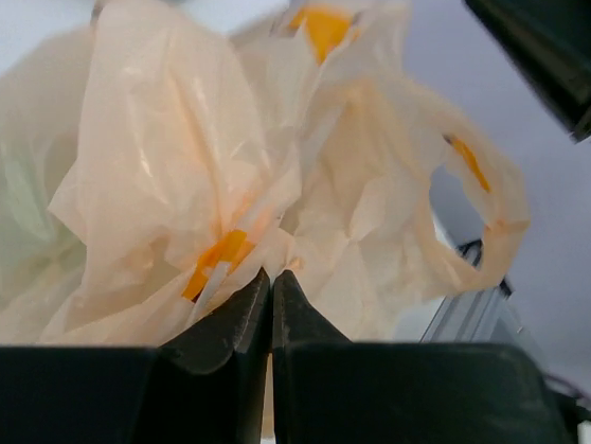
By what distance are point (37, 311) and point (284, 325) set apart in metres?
0.239

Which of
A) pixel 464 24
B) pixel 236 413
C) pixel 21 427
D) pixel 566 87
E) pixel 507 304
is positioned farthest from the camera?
pixel 507 304

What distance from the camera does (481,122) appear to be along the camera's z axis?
20.09 inches

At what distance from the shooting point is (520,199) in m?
0.244

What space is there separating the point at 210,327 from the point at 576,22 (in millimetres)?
163

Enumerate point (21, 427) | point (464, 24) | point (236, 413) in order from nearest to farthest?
point (21, 427)
point (236, 413)
point (464, 24)

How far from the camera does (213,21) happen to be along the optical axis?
1.495 feet

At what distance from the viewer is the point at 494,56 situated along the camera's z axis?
470 millimetres

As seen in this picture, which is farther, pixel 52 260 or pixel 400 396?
pixel 52 260

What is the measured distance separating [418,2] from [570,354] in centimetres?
52.4

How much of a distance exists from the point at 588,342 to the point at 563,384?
9.3 cm

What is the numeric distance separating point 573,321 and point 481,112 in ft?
1.052

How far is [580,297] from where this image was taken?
54.9 centimetres

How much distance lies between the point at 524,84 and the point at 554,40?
371 mm

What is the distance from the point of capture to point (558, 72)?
149 millimetres

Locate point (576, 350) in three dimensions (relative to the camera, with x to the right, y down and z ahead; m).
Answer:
(0.400, 0.183, 0.585)

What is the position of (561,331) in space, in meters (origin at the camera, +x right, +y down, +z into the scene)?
(0.379, 0.155, 0.585)

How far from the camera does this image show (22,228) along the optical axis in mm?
274

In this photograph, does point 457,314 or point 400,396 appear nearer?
point 400,396

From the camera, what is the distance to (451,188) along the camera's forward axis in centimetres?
57.2

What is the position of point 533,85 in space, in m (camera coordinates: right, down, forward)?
(0.090, -0.051, 0.157)

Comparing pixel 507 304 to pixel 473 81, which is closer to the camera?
pixel 473 81

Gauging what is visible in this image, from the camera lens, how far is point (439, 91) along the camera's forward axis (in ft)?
1.702
